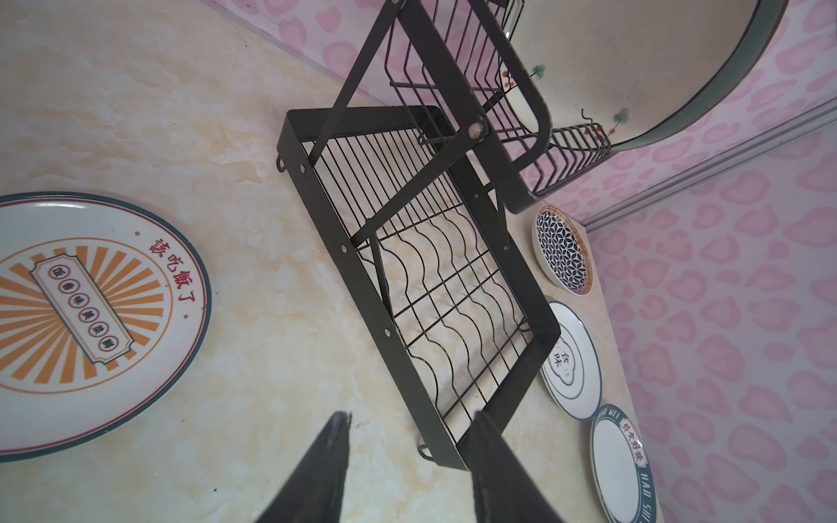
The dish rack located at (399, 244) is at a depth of 0.427 meters.
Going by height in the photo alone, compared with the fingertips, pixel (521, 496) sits lower.
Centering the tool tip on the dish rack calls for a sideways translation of 0.013 meters left.
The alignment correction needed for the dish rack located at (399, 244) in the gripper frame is 0.013 meters left and 0.085 meters down.
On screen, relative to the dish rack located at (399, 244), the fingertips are lower.
